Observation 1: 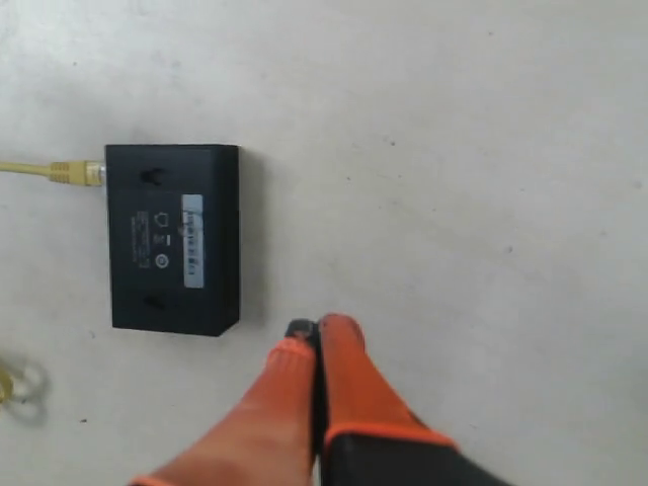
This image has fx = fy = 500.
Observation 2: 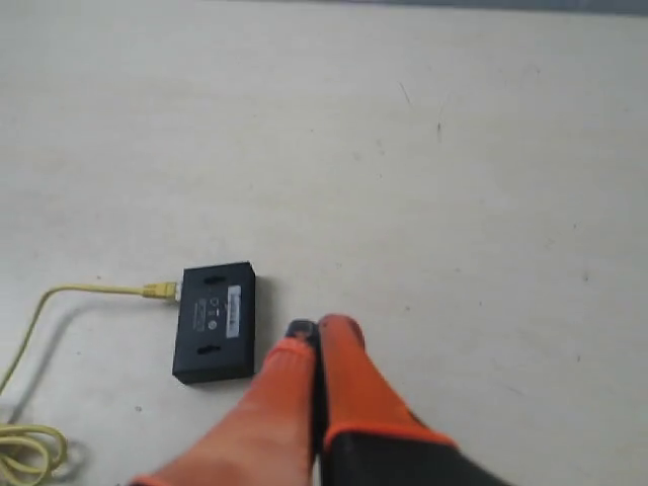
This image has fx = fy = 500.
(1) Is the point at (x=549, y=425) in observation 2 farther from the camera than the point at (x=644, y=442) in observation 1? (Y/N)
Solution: Y
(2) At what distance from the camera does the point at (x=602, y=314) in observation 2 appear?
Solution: approximately 35.5 cm
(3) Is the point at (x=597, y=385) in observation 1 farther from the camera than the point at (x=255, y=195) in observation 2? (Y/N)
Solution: N
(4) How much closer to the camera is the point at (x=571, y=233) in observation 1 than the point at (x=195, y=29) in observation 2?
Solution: 41.2 cm
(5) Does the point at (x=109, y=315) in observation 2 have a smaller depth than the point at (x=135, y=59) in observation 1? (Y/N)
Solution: N
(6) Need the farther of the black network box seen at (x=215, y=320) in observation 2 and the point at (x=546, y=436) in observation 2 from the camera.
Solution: the black network box seen at (x=215, y=320) in observation 2
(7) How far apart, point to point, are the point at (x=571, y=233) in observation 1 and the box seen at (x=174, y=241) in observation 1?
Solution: approximately 16.4 cm
